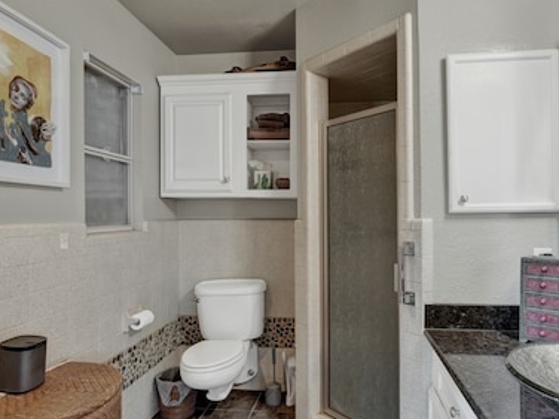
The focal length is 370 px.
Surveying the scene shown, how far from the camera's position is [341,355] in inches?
81.0

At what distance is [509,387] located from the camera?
0.98m

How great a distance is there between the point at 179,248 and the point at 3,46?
1.68 meters

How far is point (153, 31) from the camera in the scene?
2545mm

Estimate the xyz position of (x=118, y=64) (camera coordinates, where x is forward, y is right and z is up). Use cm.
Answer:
(219, -88, 81)

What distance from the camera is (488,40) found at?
4.69 feet

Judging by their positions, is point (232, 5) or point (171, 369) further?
point (171, 369)

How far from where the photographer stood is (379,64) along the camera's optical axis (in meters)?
1.92

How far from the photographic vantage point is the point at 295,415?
2.39 m

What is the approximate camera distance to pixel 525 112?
4.56ft

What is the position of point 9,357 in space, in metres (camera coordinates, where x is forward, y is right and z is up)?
(1.34, -0.87, -0.49)

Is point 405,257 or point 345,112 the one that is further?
point 345,112

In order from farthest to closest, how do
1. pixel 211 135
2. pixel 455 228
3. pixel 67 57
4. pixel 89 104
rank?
pixel 211 135
pixel 89 104
pixel 67 57
pixel 455 228

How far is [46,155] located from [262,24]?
1.46 meters

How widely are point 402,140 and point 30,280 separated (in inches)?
62.6

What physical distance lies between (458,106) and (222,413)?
2311 millimetres

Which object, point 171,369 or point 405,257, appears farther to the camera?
point 171,369

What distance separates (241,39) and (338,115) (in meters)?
0.87

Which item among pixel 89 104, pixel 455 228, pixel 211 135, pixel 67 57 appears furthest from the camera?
pixel 211 135

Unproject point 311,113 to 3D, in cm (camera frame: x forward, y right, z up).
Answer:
(210, 19, 54)

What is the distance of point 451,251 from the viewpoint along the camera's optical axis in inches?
58.6

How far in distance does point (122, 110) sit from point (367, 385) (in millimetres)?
2135

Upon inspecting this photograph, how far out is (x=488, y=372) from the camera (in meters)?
1.08
